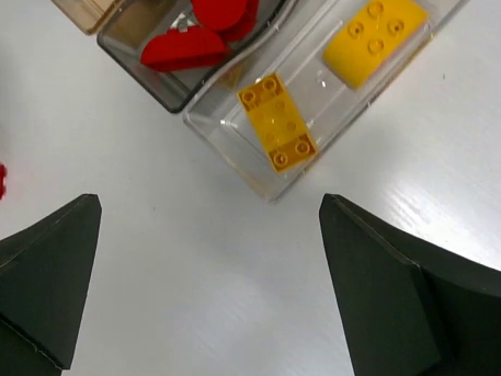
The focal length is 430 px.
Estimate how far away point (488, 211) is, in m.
0.272
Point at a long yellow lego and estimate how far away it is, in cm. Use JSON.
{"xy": [288, 145], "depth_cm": 28.8}
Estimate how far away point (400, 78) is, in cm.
29.0
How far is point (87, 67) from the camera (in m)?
0.360
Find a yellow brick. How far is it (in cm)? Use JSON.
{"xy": [390, 16], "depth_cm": 25.5}
